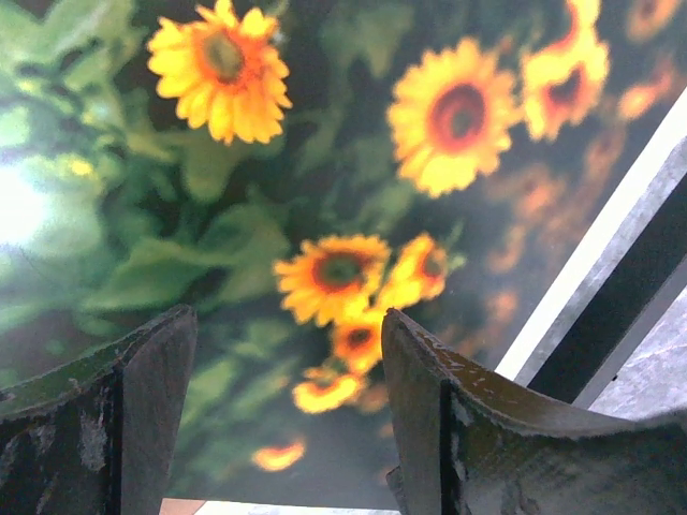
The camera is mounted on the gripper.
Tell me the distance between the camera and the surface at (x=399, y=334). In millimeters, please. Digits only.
123
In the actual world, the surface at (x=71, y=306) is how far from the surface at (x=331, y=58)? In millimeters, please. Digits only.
119
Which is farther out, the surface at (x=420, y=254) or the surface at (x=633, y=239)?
surface at (x=633, y=239)
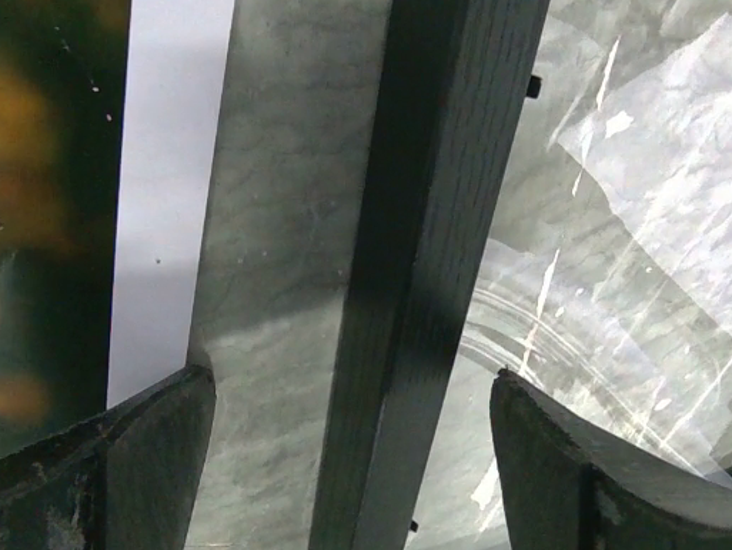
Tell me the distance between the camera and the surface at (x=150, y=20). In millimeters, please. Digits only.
108
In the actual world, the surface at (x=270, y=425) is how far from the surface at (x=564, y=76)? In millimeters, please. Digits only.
118
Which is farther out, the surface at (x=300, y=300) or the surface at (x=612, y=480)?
surface at (x=300, y=300)
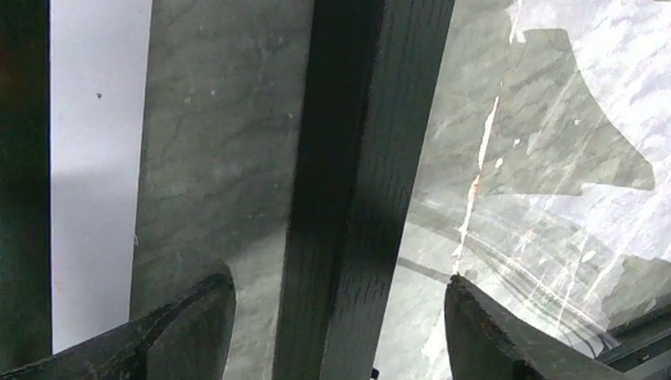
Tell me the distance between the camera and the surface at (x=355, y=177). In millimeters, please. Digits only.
127
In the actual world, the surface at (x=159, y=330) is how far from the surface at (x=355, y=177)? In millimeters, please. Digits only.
54
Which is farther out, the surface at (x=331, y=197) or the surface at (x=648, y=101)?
surface at (x=648, y=101)
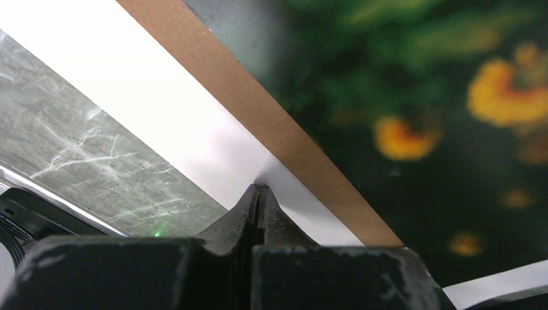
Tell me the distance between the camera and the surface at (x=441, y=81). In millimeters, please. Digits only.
100
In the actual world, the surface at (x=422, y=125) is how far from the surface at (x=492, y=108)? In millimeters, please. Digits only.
24
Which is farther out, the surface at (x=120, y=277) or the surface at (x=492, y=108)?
surface at (x=492, y=108)
